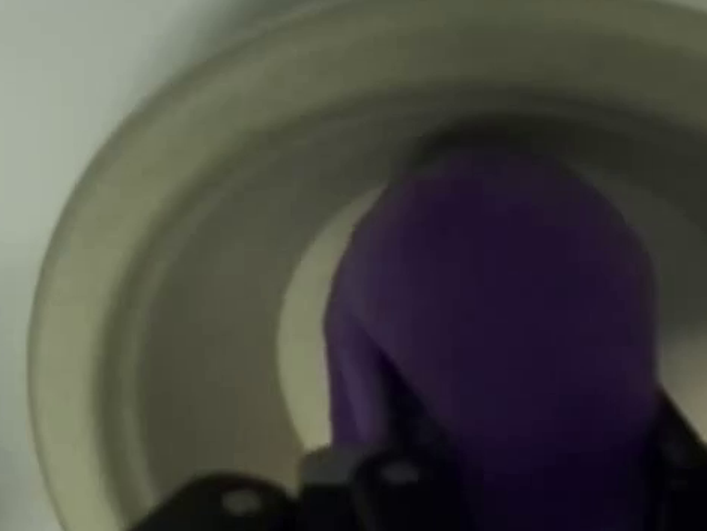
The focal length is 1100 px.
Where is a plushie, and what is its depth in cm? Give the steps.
Pixel: (502, 285)
Edge pixels: (332, 422), (659, 404)
Span in the image = √((659 - 332)² + (422 - 404)²) = 327 px
Real span ≈ 4.8 cm
Distance from the camera = focal length × real span / span in the image = 1100 × 4.8 / 327 = 16.1 cm
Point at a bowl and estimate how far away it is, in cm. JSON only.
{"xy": [83, 348], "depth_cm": 18.1}
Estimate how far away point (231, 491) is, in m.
0.120
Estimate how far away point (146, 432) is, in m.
0.196
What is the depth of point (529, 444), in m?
0.141
